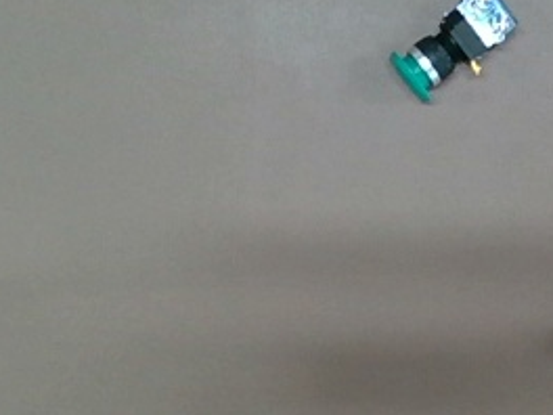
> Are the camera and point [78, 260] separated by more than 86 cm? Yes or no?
No.
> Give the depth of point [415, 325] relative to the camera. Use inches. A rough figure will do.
I'd say 22 in.
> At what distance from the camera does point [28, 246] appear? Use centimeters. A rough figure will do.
Depth: 59 cm.
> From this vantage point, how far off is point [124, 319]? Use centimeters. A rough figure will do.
It's about 59 cm away.
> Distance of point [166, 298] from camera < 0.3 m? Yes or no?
No.
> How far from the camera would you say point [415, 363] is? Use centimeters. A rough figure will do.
About 56 cm.
